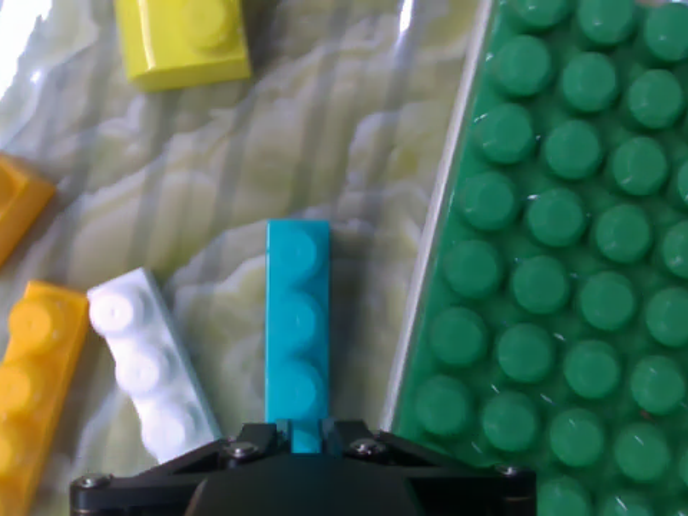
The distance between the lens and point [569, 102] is 303 millimeters.
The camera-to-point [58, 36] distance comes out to 345 millimeters.
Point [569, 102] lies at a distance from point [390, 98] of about 97 millimeters.
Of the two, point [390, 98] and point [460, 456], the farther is point [390, 98].
